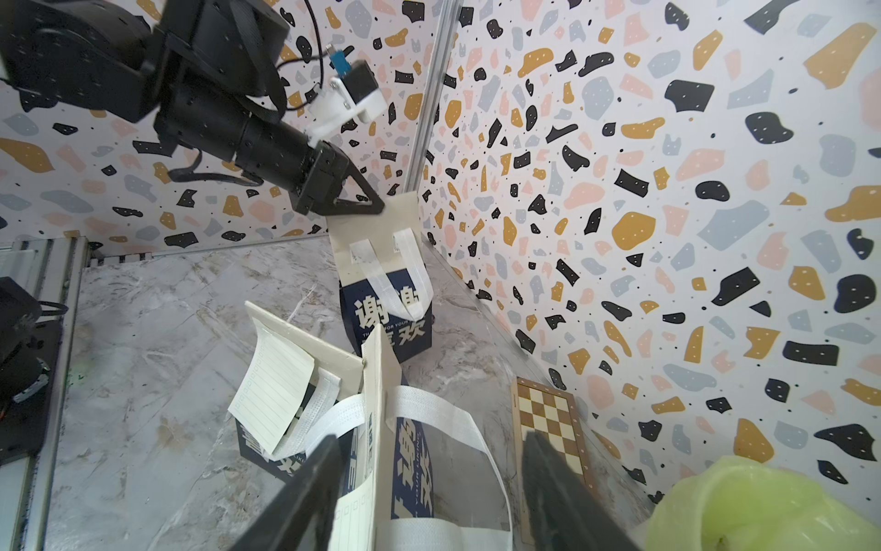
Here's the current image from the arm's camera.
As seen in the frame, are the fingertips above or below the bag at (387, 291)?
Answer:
Below
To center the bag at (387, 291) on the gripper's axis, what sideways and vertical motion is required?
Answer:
Left by 6.9 cm and down by 12.4 cm
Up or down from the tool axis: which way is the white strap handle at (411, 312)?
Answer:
Down
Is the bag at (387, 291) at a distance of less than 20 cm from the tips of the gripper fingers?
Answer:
No
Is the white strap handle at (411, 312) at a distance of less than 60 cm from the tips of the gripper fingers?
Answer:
Yes
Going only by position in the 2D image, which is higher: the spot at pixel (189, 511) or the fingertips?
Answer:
The fingertips
